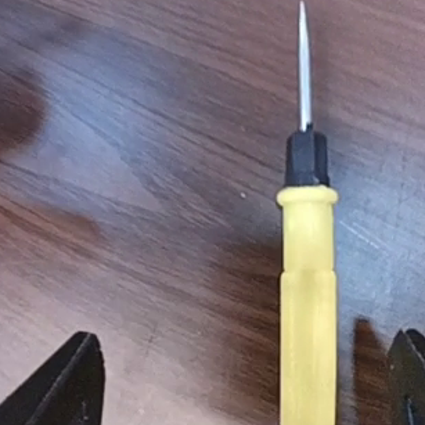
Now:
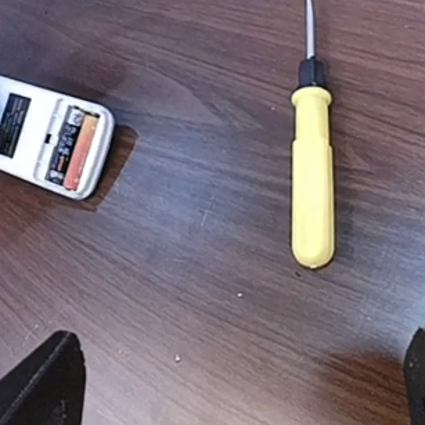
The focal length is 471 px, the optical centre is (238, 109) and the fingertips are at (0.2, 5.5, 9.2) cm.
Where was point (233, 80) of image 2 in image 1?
[180, 140]
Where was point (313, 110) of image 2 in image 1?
[314, 223]
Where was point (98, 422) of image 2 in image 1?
out of view
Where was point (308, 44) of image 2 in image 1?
[301, 102]
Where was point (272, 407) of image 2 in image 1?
out of view
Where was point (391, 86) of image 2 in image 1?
[419, 173]
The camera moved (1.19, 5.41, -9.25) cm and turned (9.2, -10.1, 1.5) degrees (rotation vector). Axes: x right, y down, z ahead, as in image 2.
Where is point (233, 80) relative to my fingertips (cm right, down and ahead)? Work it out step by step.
Match in image 1: (180, 140)
Lens distortion: small
Corrected for the turn = (180, 140) rotated by (-9.2, 10.1, -1.5) degrees = (265, 218)
Shift in y = 218 - 80 = 138 px
Pixels from centre = 218 - 109 = 109 px
Depth = (focal length × move down - pixels from centre × move ahead) / shift = (471 × 5.41 - 109 × (-9.25)) / 138 = (2548.11 - (-1008.25)) / 138 = 3556.36 / 138 = 25.8 cm
Right of the camera = (x - centre x) × depth / focal length = (233 - 238) × 25.8 / 471 = -0.3 cm
Down from the camera = (y - centre y) × depth / focal length = (80 - 109) × 25.8 / 471 = -1.6 cm
From the fingertips = (right, down, depth) - fingertips = (-0.3, -1.6, 25.8) - (0.2, 5.5, 9.2) = (-0.5, -7.1, 16.6) cm
Between the fingers? no
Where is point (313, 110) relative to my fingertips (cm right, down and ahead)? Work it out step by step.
Match in image 1: (314, 223)
Lens distortion: small
Corrected for the turn = (314, 223) rotated by (-9.2, 10.1, -1.5) degrees = (414, 312)
Shift in y = 312 - 110 = 202 px
Pixels from centre = 312 - 109 = 203 px
Depth = (focal length × move down - pixels from centre × move ahead) / shift = (471 × 5.41 - 203 × (-9.25)) / 202 = (2548.11 - (-1877.75)) / 202 = 4425.86 / 202 = 21.9 cm
Right of the camera = (x - centre x) × depth / focal length = (313 - 238) × 21.9 / 471 = 3.5 cm
Down from the camera = (y - centre y) × depth / focal length = (110 - 109) × 21.9 / 471 = 0.0 cm
From the fingertips = (right, down, depth) - fingertips = (3.5, 0.0, 21.9) - (0.2, 5.5, 9.2) = (3.3, -5.5, 12.7) cm
Between the fingers? no
